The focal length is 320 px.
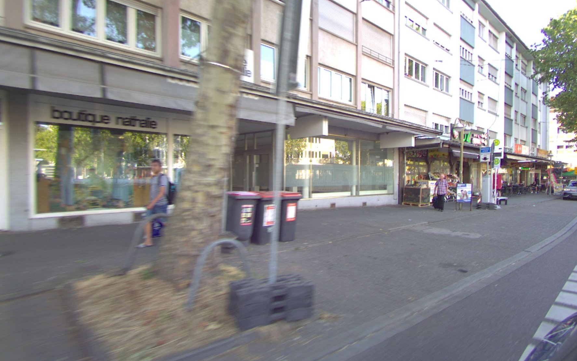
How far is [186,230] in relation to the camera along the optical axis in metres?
7.73

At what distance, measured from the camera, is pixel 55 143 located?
8.25 metres

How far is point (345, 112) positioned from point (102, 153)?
749 centimetres

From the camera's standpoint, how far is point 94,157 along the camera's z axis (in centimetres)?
896

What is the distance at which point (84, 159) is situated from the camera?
8750 millimetres

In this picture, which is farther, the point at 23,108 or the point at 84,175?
the point at 84,175

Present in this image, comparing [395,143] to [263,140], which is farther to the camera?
[263,140]

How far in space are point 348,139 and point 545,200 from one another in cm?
1640

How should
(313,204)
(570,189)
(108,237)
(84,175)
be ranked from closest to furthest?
(108,237), (84,175), (313,204), (570,189)

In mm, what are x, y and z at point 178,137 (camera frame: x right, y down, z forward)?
(-4625, -1728, 13698)

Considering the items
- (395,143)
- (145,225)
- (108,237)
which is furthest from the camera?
(395,143)

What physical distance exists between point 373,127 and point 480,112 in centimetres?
1645

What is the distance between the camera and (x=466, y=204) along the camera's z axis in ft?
57.8

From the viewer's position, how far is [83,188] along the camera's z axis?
879 cm

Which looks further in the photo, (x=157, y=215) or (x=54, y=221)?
(x=54, y=221)

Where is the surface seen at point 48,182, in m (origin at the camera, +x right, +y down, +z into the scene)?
(-6.04, 0.04, 8.24)

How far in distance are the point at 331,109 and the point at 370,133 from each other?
586 cm

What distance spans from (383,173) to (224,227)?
40.0 ft

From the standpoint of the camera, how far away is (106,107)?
26.7ft

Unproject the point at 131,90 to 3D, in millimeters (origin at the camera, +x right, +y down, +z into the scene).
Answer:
(-3081, -1692, 6379)

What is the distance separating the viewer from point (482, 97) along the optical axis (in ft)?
87.9

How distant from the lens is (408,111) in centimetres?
1855

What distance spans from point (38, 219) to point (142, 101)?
3632 millimetres
